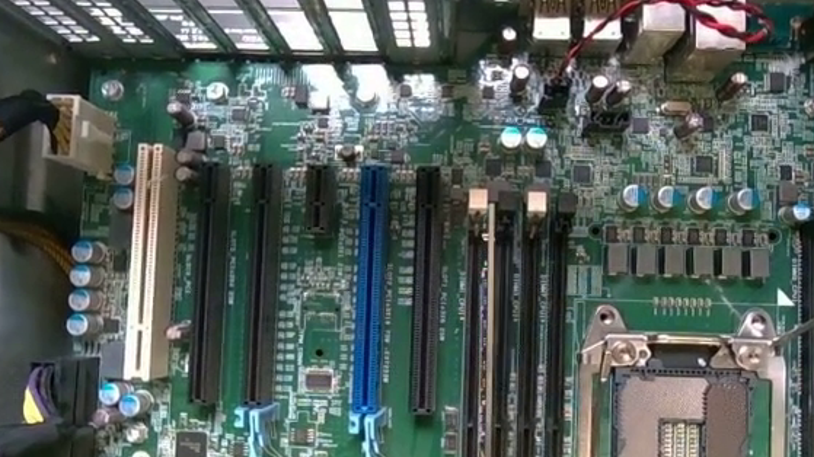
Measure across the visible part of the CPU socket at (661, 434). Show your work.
Real size ≈ 7.7 cm
Edges: (578, 432), (786, 438)
Size in the image = √((786 − 578)² + (438 − 432)²) = 208 px
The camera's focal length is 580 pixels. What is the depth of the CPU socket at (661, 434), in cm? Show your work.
Depth = focal length × real size ÷ size in the image = 580 × 7.7 ÷ 208 = 21.5 cm
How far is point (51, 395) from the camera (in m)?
0.190
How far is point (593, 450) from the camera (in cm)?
21.1
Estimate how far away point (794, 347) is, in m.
0.213
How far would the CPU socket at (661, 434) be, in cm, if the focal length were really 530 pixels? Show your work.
Depth = focal length × real size ÷ size in the image = 530 × 7.7 ÷ 208 = 19.6 cm
